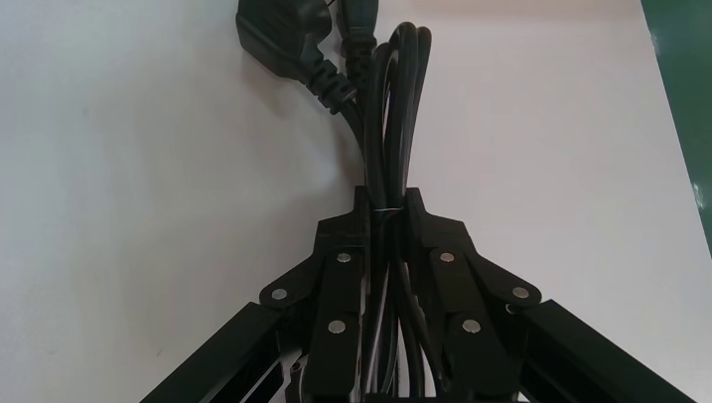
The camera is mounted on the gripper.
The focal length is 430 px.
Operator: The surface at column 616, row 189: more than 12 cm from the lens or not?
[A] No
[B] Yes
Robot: [B] Yes
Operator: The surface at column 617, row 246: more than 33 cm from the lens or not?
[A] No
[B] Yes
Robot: [A] No
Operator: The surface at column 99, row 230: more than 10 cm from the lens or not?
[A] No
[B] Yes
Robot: [B] Yes
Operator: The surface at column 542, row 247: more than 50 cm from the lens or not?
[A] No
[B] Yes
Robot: [A] No
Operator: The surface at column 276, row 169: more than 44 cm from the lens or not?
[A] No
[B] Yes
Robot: [A] No
